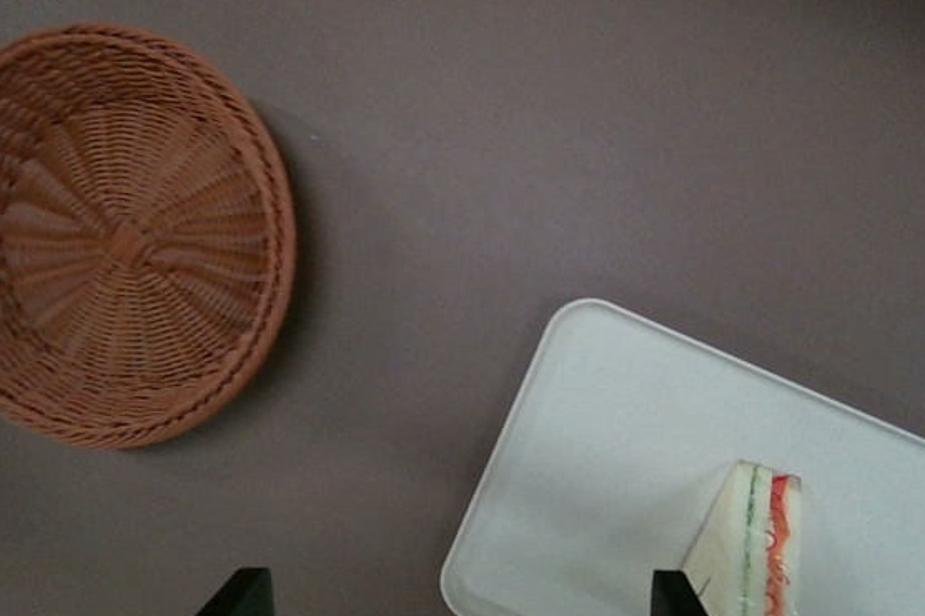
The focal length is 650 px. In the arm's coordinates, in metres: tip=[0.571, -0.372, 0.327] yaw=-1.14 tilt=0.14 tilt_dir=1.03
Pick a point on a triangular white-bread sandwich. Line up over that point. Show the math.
Triangular white-bread sandwich: pixel (741, 568)
Going straight down, the gripper lands at: (532, 418)
Offset right in the image ~ 0.136 m
Offset up in the image ~ -0.089 m
Image right, in the arm's axes = (cos(yaw), sin(yaw)) = (cos(-1.14), sin(-1.14)) = (0.418, -0.909)
Image up, in the arm's axes = (-sin(yaw), cos(yaw)) = (0.909, 0.418)
Move = offset right * image right + offset up * image up = 0.136 * (0.418, -0.909) + (-0.089) * (0.909, 0.418) = (-0.024, -0.161) m
Target = tip + move = (0.571, -0.372) + (-0.024, -0.161) = (0.547, -0.533) m
Length of the move = sqrt((-0.024)**2 + (-0.161)**2) = 0.163 m
Lined up already (within 0.02 m)? 0.163 >= 0.02, so no
